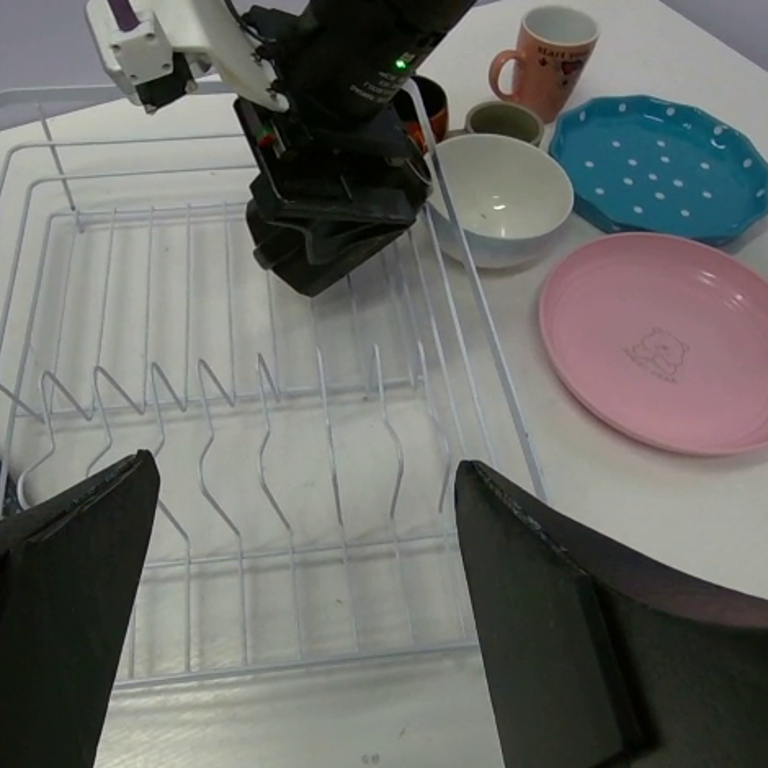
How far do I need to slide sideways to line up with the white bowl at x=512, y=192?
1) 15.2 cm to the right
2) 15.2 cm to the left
1
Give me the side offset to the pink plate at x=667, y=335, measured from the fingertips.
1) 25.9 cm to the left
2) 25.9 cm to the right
2
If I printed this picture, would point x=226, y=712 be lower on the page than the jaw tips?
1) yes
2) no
1
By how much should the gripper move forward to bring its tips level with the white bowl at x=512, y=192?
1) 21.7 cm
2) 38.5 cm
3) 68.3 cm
2
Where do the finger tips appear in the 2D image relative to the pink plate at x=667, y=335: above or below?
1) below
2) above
1
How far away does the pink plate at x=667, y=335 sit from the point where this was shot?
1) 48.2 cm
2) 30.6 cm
1
